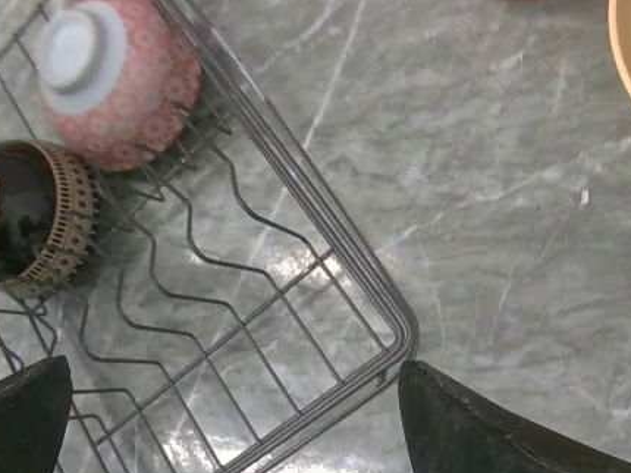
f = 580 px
Question: Edge to edge, how wide is the pink patterned bowl?
A) 9.3 cm B) 39.3 cm C) 80.8 cm D) 19.1 cm
Answer: A) 9.3 cm

